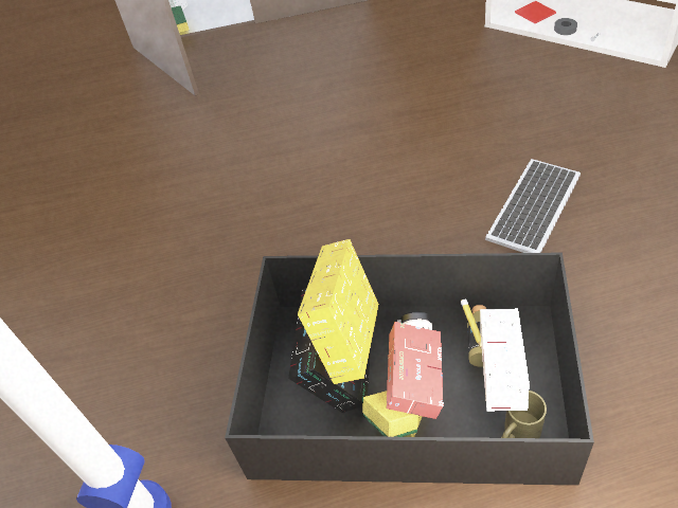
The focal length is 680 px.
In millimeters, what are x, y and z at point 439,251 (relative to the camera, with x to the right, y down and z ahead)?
(234, -6, 1586)

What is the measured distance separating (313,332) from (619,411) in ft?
2.002

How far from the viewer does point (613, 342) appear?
1368 millimetres

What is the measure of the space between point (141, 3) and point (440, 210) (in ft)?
3.574

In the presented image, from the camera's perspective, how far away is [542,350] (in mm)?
1373

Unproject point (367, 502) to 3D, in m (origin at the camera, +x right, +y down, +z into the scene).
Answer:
(0.050, 0.443, 1.219)

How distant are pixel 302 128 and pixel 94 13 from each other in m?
1.094

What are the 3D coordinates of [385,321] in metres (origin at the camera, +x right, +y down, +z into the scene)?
(0.100, 0.145, 1.470)

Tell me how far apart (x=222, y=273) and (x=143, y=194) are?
38.6cm

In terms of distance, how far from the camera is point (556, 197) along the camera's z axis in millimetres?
1631

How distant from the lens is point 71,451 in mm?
1001

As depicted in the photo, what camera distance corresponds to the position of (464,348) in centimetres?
140.0

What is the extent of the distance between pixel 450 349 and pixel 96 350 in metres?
0.763

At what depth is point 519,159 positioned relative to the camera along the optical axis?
5.774 ft

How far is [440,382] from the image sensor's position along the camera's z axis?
121.1 centimetres

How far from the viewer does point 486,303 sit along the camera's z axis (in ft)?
4.777

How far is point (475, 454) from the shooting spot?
112.6cm

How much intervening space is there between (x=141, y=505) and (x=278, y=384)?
0.341 m
